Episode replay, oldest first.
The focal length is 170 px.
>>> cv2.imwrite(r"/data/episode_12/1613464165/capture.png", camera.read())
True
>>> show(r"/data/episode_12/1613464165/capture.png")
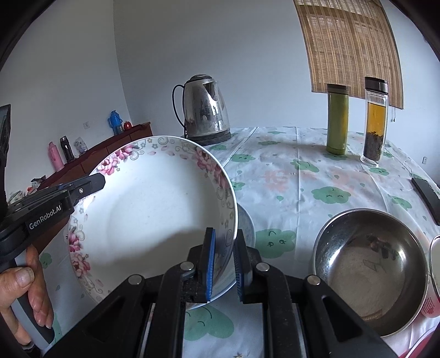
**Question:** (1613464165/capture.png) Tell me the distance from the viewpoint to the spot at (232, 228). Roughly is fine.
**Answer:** 12 cm.

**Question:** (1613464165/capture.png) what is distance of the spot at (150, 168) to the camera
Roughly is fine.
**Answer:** 17 cm.

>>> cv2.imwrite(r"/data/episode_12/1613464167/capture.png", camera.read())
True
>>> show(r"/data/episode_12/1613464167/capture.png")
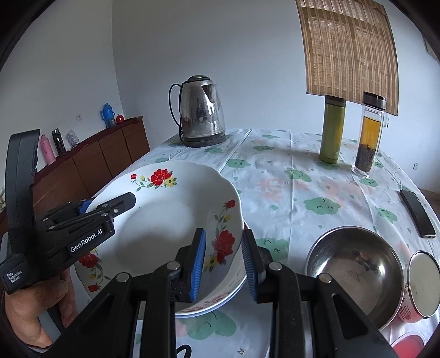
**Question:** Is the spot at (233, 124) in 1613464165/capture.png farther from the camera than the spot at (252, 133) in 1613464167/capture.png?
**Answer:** Yes.

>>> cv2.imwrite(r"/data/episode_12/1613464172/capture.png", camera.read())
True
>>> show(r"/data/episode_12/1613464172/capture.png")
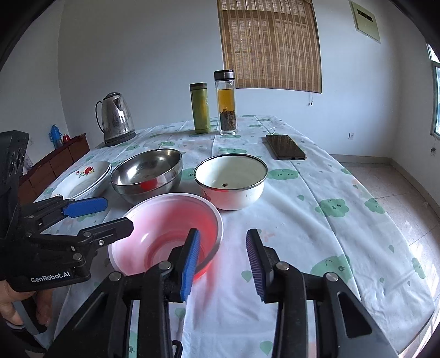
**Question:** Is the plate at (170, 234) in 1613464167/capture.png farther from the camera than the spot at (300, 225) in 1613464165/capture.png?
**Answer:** No.

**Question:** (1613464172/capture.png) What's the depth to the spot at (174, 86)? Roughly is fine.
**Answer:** 158 cm.

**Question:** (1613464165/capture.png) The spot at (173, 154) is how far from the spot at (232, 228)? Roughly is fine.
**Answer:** 10 cm.

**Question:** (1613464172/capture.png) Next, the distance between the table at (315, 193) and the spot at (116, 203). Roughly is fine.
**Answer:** 35 cm.

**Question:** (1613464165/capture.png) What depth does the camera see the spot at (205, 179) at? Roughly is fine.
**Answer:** 15 cm.

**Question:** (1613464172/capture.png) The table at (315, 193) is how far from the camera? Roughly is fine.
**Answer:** 25 cm.

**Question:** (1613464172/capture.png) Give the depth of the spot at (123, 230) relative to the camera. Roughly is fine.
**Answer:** 13 cm.

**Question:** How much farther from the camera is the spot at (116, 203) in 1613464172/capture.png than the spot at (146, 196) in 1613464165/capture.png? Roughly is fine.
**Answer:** 10 cm.

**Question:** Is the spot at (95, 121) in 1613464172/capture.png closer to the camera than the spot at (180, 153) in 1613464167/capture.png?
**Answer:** No.

